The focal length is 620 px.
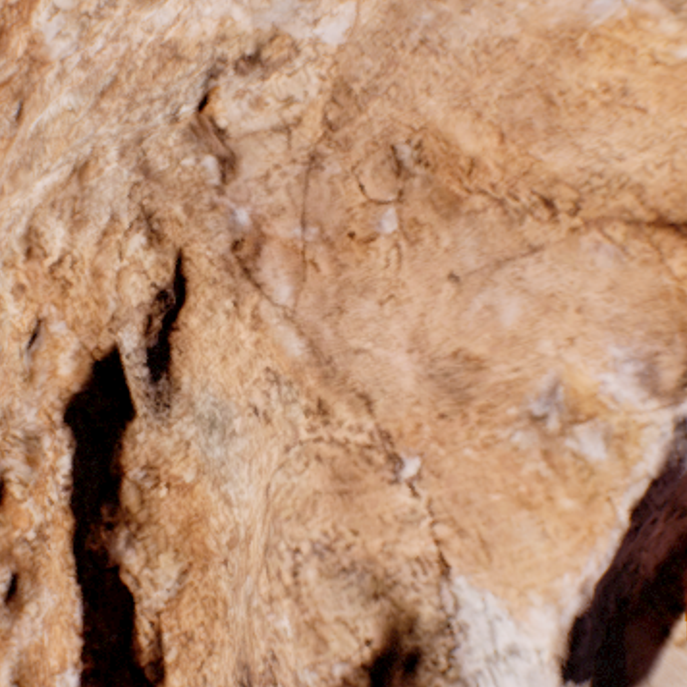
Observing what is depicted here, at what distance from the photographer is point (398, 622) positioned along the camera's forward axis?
1047 centimetres

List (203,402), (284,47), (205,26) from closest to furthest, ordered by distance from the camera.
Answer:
(203,402) → (284,47) → (205,26)

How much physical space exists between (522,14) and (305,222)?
6.71 m

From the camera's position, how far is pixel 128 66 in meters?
19.9

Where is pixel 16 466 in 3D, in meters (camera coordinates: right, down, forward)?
(-8.36, 3.13, 14.74)

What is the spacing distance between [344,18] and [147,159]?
21.0 ft

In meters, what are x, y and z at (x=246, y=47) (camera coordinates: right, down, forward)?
(-2.86, -8.45, 17.51)

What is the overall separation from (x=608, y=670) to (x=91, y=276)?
44.0 feet

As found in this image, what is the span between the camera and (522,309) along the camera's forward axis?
41.0 feet

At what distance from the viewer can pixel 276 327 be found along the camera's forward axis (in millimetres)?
13276

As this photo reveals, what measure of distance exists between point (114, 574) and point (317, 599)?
6.14m

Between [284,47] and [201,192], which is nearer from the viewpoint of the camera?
[201,192]

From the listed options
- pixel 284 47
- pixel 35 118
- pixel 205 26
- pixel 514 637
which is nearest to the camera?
pixel 514 637

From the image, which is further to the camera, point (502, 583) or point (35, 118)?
point (35, 118)

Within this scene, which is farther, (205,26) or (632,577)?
(205,26)

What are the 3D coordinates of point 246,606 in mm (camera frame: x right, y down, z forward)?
(-1968, 5203, 11965)

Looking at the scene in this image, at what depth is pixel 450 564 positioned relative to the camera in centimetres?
1035

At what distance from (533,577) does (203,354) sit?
326 inches

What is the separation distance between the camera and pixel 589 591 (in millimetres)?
9790

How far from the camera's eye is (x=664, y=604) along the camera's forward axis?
1054 cm

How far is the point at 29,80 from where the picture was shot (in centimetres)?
2310

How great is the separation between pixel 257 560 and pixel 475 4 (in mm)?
13511

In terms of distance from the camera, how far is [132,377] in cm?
1505
